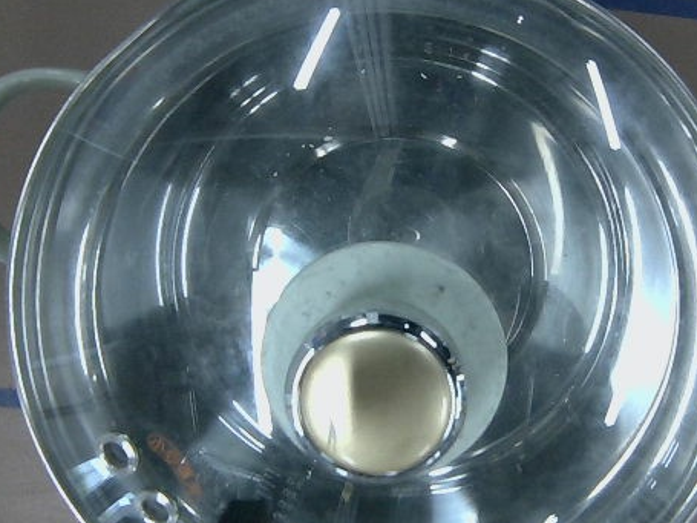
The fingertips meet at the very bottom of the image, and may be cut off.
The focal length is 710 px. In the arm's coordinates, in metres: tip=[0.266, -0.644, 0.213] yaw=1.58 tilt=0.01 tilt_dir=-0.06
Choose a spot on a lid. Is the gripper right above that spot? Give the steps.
Lid: pixel (385, 252)
Spot straight below the gripper: (470, 447)
Gap right in the picture ~ -0.023 m
Gap up in the picture ~ 0.054 m
Picture right, in the arm's axes = (cos(yaw), sin(yaw)) = (cos(1.58), sin(1.58)) = (-0.009, 1.000)
Picture up, in the arm's axes = (-sin(yaw), cos(yaw)) = (-1.000, -0.009)
Move = gap right * picture right + gap up * picture up = -0.023 * (-0.009, 1.000) + 0.054 * (-1.000, -0.009) = (-0.054, -0.023) m
Goal = tip + move = (0.266, -0.644) + (-0.054, -0.023) = (0.212, -0.667) m
Length of the move = sqrt((-0.054)**2 + (-0.023)**2) = 0.059 m
Lined up (within 0.02 m)? 0.059 >= 0.02, so no
